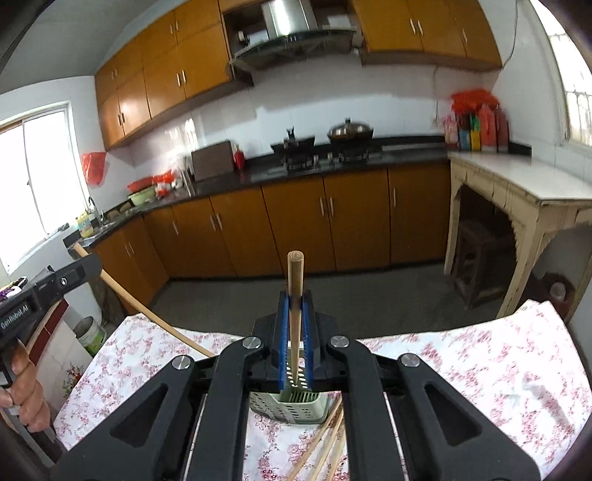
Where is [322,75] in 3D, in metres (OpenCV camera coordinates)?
(0.211, -1.287, 1.439)

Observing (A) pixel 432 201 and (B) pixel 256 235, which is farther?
(B) pixel 256 235

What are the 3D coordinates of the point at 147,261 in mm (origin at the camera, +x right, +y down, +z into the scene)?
(-1291, 187, 1685)

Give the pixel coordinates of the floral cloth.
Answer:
[481,370]

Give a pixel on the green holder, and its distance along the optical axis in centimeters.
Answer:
(292, 405), 23.0 centimeters

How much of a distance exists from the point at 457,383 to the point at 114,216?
2.606 m

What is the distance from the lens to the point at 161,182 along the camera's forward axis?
1949 millimetres

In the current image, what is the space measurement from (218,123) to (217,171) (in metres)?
0.442

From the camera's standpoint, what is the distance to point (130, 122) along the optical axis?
1.467 m

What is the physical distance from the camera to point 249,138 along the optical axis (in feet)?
5.852

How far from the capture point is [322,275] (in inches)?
65.23

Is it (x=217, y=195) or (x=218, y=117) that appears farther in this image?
(x=218, y=117)

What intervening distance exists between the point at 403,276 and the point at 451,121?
129.1cm

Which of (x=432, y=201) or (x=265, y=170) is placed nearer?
(x=432, y=201)

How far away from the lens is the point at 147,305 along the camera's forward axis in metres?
1.607

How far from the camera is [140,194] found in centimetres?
186.5

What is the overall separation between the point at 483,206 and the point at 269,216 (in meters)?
1.440

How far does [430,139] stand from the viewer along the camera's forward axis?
148.5 centimetres

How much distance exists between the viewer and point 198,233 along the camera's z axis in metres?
1.620
